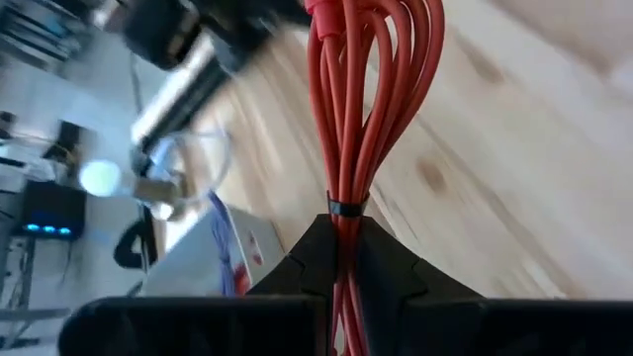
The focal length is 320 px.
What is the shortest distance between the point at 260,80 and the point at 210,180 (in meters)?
0.191

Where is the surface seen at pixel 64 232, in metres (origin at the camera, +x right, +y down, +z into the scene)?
(-2.421, 0.498, 3.018)

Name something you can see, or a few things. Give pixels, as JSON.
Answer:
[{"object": "black tie", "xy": [345, 207]}]

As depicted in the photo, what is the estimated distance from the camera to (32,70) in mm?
4456

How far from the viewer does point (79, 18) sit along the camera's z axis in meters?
4.465

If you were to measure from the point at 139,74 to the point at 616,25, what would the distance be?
12.372 ft

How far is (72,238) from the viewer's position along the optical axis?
3.118 m

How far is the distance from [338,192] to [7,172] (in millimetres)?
4537

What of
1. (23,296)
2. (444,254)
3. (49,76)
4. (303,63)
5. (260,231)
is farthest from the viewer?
(49,76)

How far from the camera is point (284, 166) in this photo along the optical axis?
454mm

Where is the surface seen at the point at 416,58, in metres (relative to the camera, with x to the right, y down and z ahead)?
(0.027, -0.034, 0.088)

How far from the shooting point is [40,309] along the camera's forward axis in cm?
283.5

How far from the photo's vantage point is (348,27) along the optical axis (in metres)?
0.087

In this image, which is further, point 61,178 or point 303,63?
point 61,178

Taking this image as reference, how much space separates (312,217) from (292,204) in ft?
0.132

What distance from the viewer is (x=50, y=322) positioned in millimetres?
2913

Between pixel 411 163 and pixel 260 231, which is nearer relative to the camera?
pixel 411 163

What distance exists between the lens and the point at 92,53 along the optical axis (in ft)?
14.706
